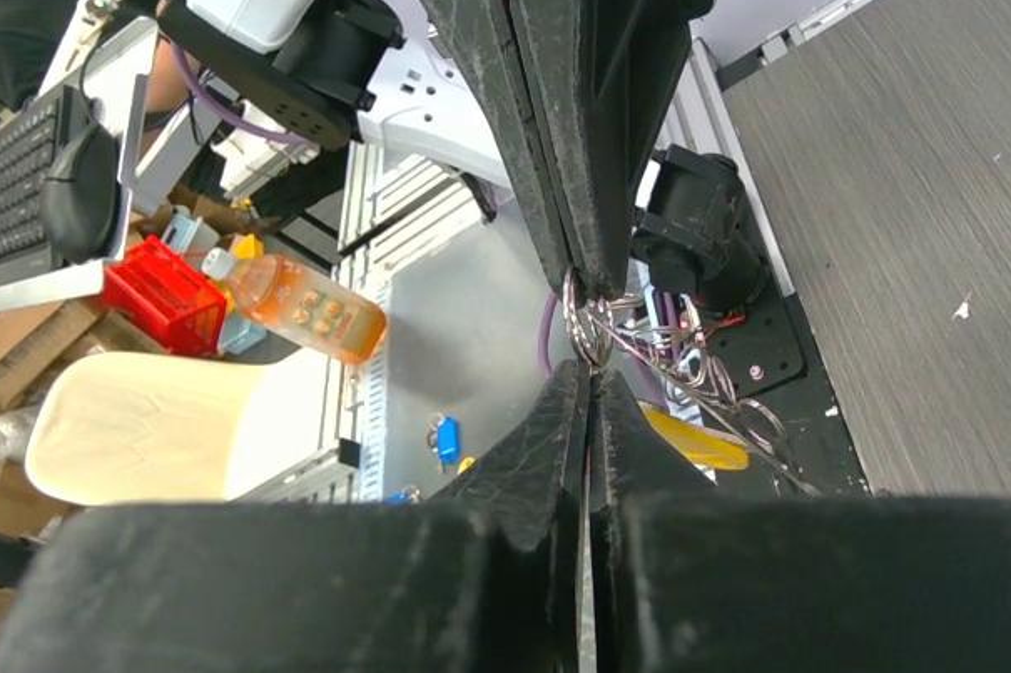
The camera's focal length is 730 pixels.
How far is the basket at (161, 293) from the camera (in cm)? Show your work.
True size ≈ 29.3 cm
Edge pixels: (144, 332), (194, 270)
Size in the image = √((194 − 144)² + (332 − 270)²) = 80 px
Distance from the camera = focal length × true size ÷ size in the image = 730 × 29.3 ÷ 80 = 267.4 cm
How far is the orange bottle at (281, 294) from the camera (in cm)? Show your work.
True size ≈ 20.1 cm
Edge pixels: (206, 257), (378, 343)
Size in the image = √((378 − 206)² + (343 − 257)²) = 192 px
Distance from the camera = focal length × true size ÷ size in the image = 730 × 20.1 ÷ 192 = 76.4 cm
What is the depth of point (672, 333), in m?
0.60
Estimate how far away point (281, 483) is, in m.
0.81
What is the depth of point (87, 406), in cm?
153.6
